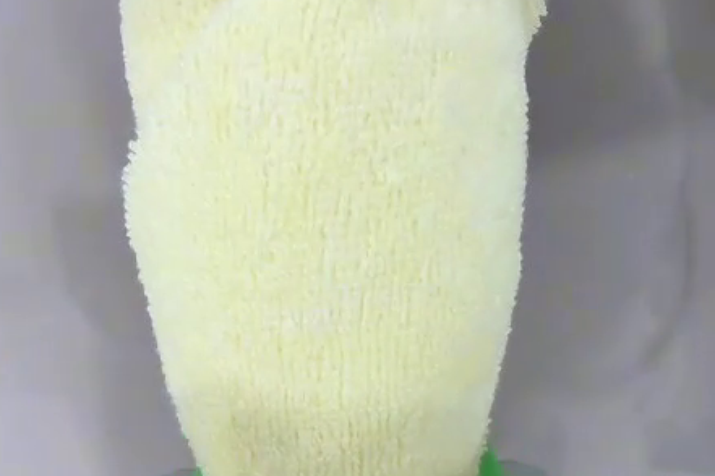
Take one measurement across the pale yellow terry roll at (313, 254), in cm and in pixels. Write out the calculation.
True size ≈ 6.1 cm
Opposite edges: (137, 254), (518, 254)
Apparent size = 518 - 137 = 381 px
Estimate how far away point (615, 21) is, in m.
0.14
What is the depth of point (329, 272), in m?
0.08
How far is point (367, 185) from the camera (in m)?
0.08
